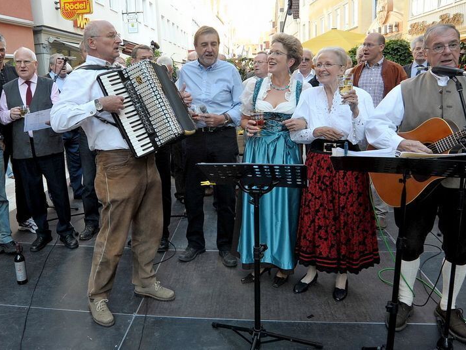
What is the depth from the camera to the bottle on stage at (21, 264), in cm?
390.6
